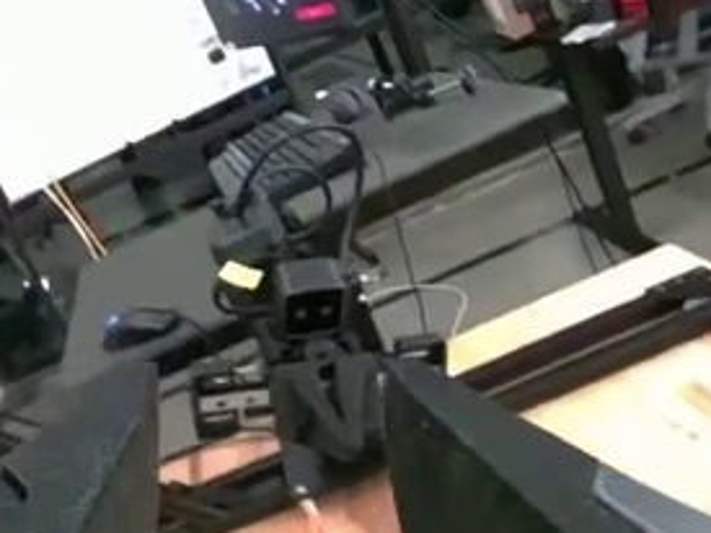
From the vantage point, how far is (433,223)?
3.692m

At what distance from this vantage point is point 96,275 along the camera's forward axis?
4.872 feet

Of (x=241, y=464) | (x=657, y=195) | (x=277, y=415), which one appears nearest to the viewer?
(x=277, y=415)

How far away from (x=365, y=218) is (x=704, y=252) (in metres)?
1.902

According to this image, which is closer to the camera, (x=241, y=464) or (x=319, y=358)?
(x=319, y=358)

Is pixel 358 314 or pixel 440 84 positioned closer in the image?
pixel 358 314

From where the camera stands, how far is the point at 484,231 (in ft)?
11.283

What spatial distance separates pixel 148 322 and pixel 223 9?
1.956 ft

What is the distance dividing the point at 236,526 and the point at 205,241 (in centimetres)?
71.3

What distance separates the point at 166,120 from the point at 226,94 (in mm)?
255

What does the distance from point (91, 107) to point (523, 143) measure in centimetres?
237.5

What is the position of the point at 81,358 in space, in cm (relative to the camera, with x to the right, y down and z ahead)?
(-39.0, 13.2, 115.1)

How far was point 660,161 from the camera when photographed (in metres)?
3.480

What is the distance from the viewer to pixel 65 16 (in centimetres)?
304.1

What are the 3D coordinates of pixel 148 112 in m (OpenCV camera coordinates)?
(-0.808, -0.602, 3.183)

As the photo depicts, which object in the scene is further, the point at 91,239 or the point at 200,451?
the point at 91,239

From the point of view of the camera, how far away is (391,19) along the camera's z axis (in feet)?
5.286

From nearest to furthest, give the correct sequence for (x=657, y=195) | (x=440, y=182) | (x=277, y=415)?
(x=277, y=415), (x=440, y=182), (x=657, y=195)

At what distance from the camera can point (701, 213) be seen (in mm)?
2992

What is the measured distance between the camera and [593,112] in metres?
2.779

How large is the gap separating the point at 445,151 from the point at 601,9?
1557 millimetres

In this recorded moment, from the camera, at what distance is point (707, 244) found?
2.774m

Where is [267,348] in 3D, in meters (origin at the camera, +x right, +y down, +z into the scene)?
(-0.065, 0.059, 0.608)
